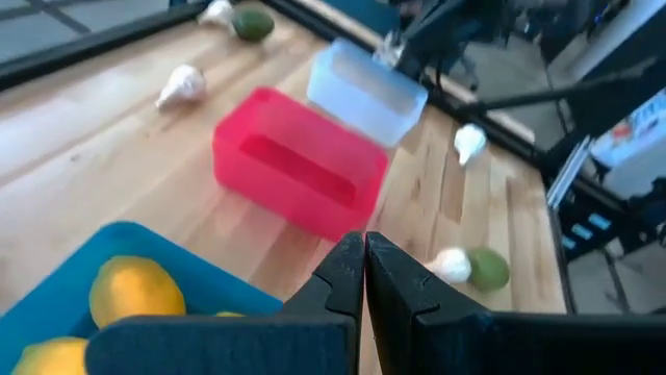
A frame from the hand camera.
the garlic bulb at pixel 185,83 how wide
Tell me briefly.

Width-wise, the garlic bulb at pixel 185,83 comes in at 5.0cm.

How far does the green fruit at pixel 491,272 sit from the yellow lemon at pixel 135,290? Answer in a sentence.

Measured in 3D, the distance from the yellow lemon at pixel 135,290 to the green fruit at pixel 491,272 is 37.9cm.

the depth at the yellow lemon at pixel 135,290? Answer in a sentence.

The distance from the camera to the yellow lemon at pixel 135,290 comes out to 23.4cm.

